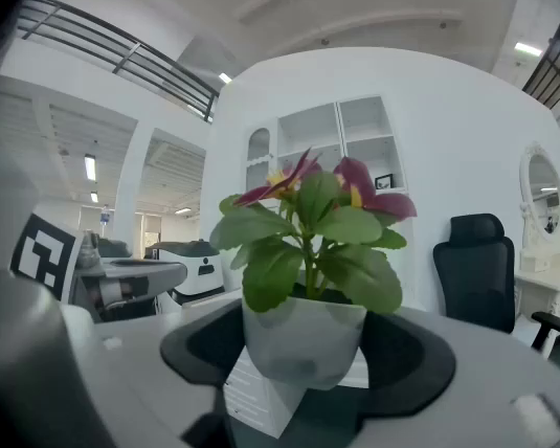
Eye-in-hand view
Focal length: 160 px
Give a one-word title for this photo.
Houseplant
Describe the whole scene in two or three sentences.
A potted plant with green leaves and dark red and yellow flowers sits in front of the camera, between the dark jaws of a gripper. Behind it is a bright, white-walled room with tall shelves, a black office chair and an ornate white mirror. A railing runs along an upper level, and more equipment can be seen in the area to the left.
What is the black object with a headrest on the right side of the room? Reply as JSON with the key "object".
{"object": "office chair"}
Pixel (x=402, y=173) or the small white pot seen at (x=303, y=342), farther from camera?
Pixel (x=402, y=173), I'd say.
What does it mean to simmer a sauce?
Cook it gently just below boiling
